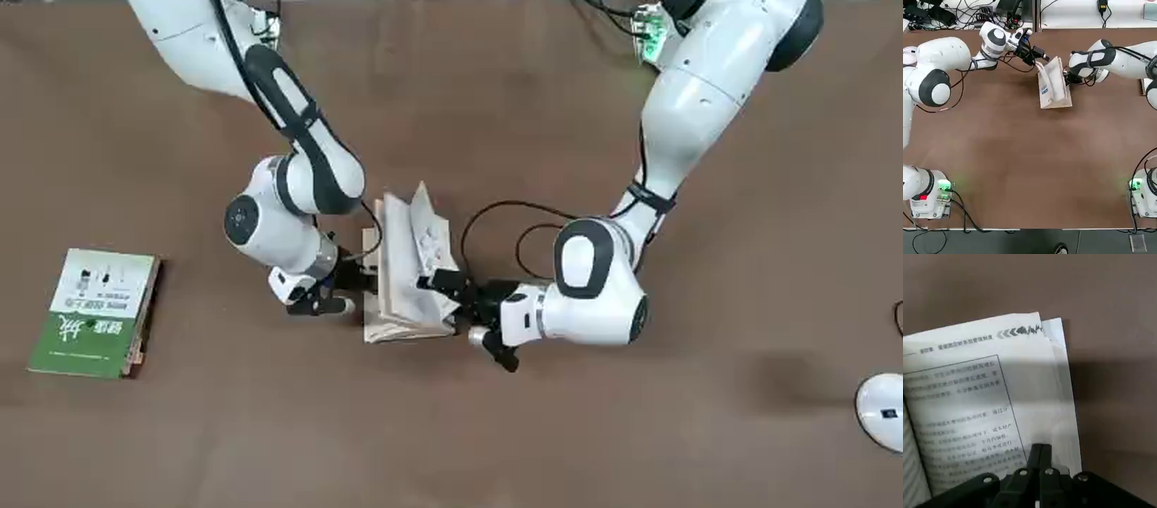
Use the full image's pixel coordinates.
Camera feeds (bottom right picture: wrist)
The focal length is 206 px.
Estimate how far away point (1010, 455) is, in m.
0.155
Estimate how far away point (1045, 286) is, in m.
0.150
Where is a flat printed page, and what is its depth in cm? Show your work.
Location: (980, 402)
Edges: (910, 414), (1071, 390)
Apparent size = √((1071 − 910)² + (414 − 390)²) = 163 px
True size ≈ 12.5 cm
Distance = focal length × true size ÷ apparent size = 206 × 12.5 ÷ 163 = 15.8 cm
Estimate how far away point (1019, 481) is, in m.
0.101
